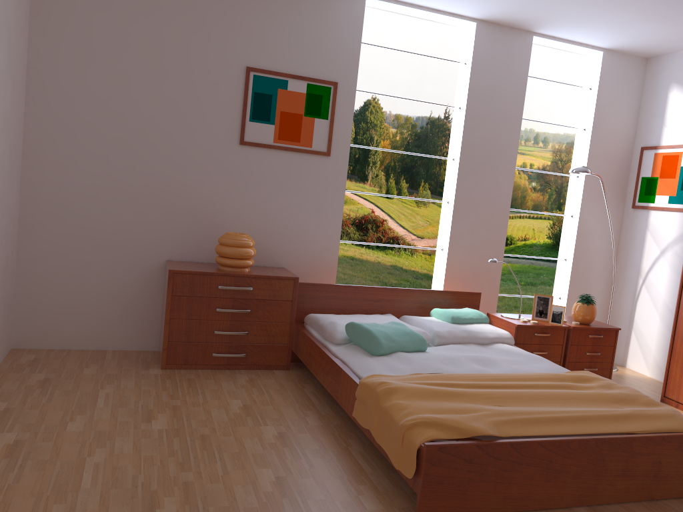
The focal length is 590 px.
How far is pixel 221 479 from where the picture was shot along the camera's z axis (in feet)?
7.70

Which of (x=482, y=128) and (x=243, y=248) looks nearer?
(x=243, y=248)

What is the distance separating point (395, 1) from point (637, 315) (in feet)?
10.4

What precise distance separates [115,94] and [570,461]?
3.26 meters

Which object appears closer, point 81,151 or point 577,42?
point 81,151

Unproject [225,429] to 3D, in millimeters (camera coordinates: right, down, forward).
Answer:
(-557, 832, 2832)

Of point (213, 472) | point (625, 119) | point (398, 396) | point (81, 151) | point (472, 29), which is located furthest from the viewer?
point (625, 119)

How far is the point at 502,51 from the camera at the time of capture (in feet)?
14.9

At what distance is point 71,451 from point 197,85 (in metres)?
2.39

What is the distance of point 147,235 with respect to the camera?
3881 mm

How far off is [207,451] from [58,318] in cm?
176

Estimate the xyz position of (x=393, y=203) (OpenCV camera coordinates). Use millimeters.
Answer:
(588, -588, 6639)

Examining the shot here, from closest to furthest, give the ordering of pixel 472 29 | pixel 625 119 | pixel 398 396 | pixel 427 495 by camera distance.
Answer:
pixel 427 495 → pixel 398 396 → pixel 472 29 → pixel 625 119

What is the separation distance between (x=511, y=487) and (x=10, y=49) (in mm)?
3212

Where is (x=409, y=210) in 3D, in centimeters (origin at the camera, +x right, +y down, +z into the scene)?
(77, -52, 669)

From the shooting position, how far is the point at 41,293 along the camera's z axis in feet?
12.2

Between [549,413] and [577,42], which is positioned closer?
[549,413]

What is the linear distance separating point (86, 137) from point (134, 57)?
583mm

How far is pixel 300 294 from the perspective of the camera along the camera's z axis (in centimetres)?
400

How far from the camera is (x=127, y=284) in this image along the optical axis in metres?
3.88

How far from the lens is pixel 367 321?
12.5ft

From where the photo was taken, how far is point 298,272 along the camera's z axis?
424 cm

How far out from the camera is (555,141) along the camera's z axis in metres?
6.72
